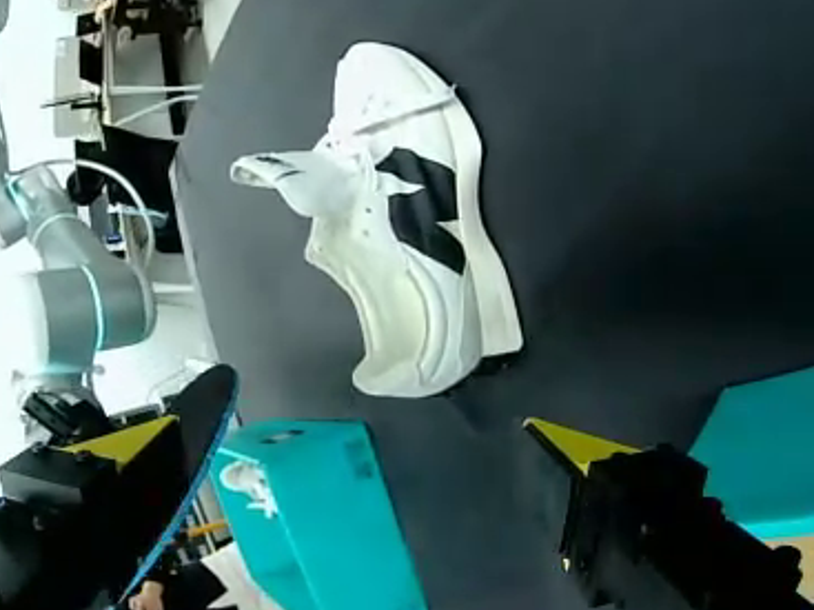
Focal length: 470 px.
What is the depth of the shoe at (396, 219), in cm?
34.7
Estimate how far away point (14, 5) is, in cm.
294.1
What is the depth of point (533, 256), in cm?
31.7
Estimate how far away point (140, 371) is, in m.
2.875
